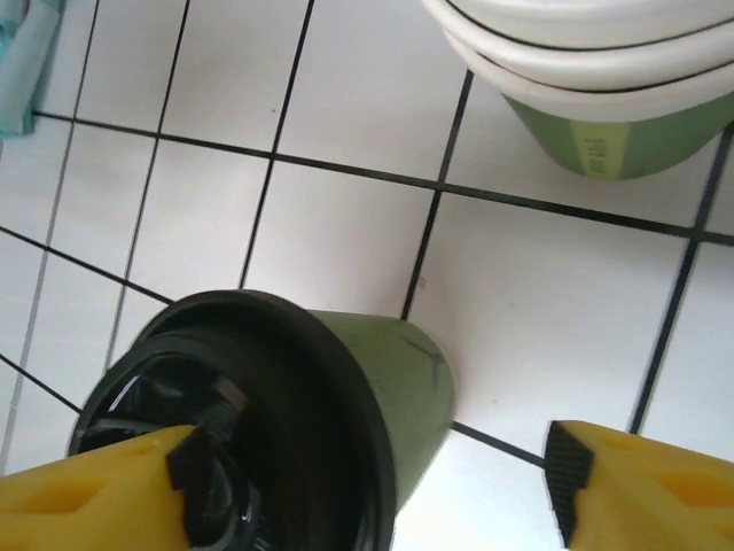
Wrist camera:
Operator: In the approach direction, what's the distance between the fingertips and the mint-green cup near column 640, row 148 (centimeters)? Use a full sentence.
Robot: Measured along the approach axis, the fingertips are short of the mint-green cup near column 640, row 148 by 5.4 centimeters.
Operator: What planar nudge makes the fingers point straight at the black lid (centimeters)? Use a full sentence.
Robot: Aiming the tool tip at the black lid without moving forward requires 1.5 centimeters to the left and 0.2 centimeters up.
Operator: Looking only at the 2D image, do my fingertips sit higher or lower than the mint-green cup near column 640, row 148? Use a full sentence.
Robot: In the 2D image, the fingertips appear lower than the mint-green cup near column 640, row 148.
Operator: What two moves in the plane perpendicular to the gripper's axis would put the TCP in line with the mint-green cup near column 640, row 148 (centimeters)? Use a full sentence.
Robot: Getting the TCP in line with the mint-green cup near column 640, row 148 takes 7.0 centimeters to the right and 5.0 centimeters up.
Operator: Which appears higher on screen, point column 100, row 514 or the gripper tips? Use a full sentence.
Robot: The gripper tips are higher in the camera image.
